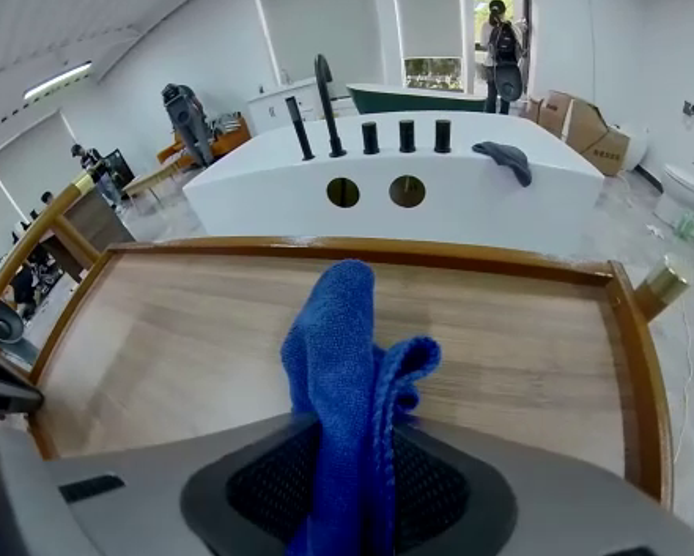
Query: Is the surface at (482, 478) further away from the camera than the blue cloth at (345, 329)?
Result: No.
